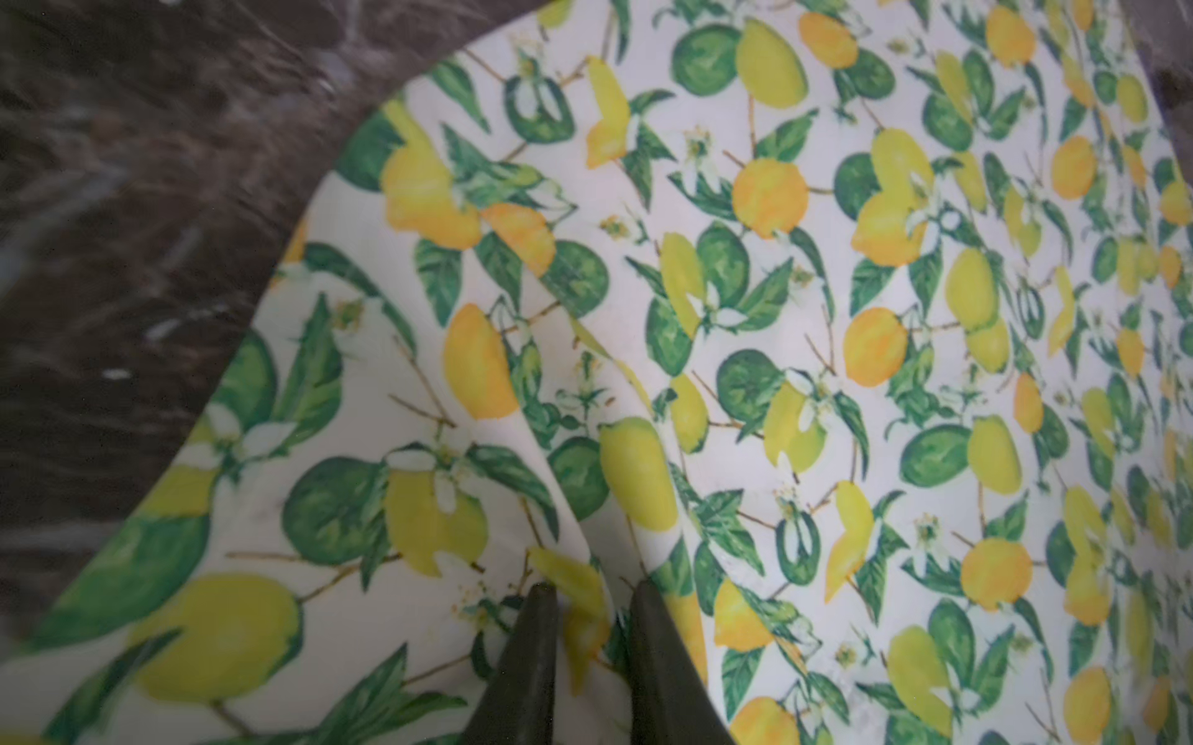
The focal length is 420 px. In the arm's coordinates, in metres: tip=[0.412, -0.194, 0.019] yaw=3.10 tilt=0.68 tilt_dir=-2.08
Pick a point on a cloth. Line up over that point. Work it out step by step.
Cloth: pixel (727, 306)
Where the gripper would land: (589, 615)
Error right in the picture ≈ 0.040 m
Error up in the picture ≈ 0.071 m
Picture right, in the arm's axes = (cos(yaw), sin(yaw)) = (cos(3.10), sin(3.10)) = (-0.999, 0.042)
Picture up, in the arm's axes = (-sin(yaw), cos(yaw)) = (-0.042, -0.999)
Move = error right × picture right + error up × picture up = 0.040 × (-0.999, 0.042) + 0.071 × (-0.042, -0.999) = (-0.043, -0.069) m
Target = tip + move = (0.412, -0.194) + (-0.043, -0.069) = (0.369, -0.263) m
Length of the move = √((-0.043)² + (-0.069)²) = 0.081 m
Lined up before moving (within 0.02 m)? 0.081 ≥ 0.02, so no
